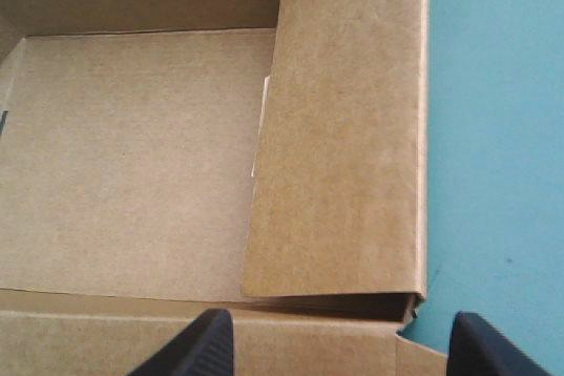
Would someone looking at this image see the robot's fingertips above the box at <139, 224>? No
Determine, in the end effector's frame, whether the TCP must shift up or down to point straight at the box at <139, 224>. Down
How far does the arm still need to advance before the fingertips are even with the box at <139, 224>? ~18.7 cm
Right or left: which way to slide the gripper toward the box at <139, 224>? Left
